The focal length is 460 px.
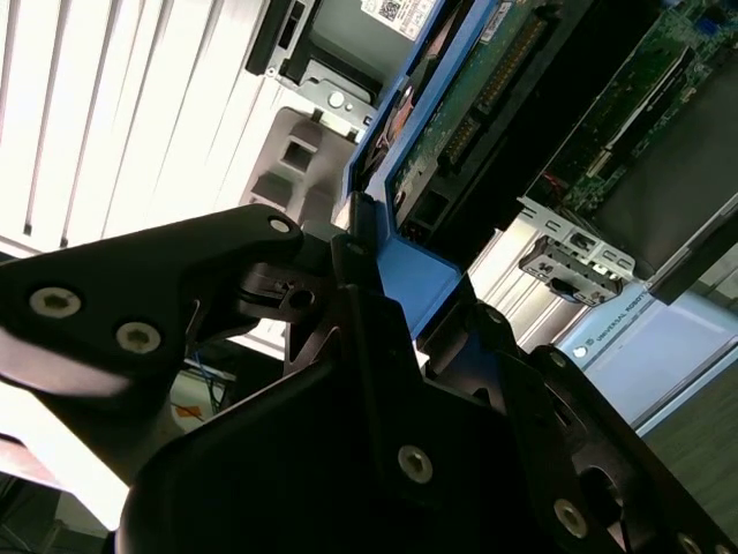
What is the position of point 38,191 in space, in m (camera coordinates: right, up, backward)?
(-0.362, 0.092, -0.496)

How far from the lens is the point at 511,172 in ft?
0.405

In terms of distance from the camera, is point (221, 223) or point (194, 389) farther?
point (194, 389)

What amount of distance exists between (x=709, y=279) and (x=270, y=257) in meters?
0.627

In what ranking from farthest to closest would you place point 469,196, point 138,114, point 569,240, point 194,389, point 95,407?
point 194,389 > point 138,114 > point 569,240 > point 469,196 > point 95,407

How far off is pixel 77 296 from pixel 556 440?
3.42 inches

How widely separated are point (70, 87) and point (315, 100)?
1.026 feet

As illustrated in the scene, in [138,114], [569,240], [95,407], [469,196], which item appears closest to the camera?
[95,407]

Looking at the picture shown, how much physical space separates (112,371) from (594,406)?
0.339 ft

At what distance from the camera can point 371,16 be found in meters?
0.270

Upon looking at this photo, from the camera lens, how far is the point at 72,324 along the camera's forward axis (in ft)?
0.217

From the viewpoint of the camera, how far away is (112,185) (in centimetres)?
49.2

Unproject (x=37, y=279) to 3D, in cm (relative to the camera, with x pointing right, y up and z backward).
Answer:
(-5.1, -0.1, -7.0)

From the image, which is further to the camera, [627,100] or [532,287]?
[532,287]

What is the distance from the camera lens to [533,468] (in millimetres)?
76

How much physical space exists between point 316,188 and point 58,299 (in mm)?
427

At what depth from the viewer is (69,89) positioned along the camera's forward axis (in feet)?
1.449

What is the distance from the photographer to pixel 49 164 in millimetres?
481

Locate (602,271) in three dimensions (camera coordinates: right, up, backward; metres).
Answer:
(0.207, 0.002, -0.400)

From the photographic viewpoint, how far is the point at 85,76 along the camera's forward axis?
17.17 inches

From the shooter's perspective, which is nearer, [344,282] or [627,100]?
[344,282]

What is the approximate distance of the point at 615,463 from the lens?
9.9cm

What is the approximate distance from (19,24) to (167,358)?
0.511 metres
